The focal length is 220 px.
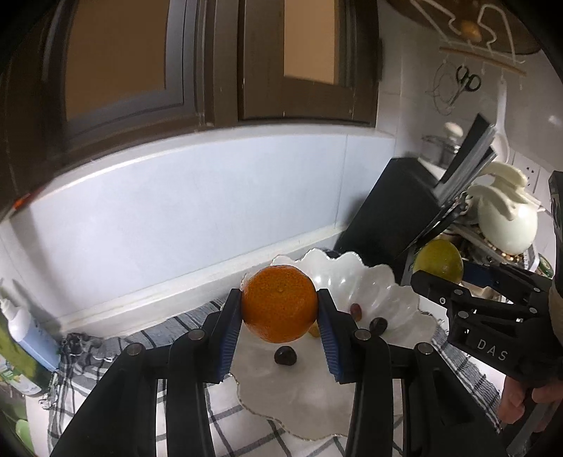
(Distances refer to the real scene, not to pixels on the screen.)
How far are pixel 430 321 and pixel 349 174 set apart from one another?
0.302 meters

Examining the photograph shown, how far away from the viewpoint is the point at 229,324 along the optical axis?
0.271 ft

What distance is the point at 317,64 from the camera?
1.038ft

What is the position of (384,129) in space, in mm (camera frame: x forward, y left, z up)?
(441, -261, 272)

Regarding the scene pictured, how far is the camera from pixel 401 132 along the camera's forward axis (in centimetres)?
41.7

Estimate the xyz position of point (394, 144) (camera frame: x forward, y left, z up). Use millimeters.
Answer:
(433, -280, 229)

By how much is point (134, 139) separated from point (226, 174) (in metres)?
0.171

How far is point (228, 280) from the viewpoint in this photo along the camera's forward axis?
0.342 meters

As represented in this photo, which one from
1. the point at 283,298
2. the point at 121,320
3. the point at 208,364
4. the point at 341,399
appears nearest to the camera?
the point at 208,364

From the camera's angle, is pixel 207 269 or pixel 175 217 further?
pixel 207 269

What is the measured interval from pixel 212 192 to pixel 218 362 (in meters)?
0.242

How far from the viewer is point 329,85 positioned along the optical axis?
341 mm

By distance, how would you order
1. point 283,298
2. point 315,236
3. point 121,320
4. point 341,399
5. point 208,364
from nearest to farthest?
point 208,364 < point 283,298 < point 341,399 < point 121,320 < point 315,236

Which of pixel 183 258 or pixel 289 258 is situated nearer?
pixel 183 258

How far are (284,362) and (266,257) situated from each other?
18.3 cm

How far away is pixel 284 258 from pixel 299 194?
0.110 metres

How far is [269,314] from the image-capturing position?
9.9 cm

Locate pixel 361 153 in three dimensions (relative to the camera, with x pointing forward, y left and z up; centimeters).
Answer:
(38.4, -16.4, 17.1)

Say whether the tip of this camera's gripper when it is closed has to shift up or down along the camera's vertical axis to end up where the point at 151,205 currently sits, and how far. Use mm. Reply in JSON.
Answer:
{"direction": "up", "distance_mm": 76}

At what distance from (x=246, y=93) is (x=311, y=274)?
1.007 feet

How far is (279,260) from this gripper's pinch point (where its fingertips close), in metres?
0.200

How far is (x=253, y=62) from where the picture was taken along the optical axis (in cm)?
25.1

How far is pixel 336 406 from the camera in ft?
0.643

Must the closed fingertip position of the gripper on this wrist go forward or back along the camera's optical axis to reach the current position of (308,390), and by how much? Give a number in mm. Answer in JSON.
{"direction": "forward", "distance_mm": 89}

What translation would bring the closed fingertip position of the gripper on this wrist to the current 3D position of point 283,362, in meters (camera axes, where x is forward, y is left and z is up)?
(0.110, -0.006, -0.121)

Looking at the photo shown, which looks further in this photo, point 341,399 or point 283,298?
point 341,399

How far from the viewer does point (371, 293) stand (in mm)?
318
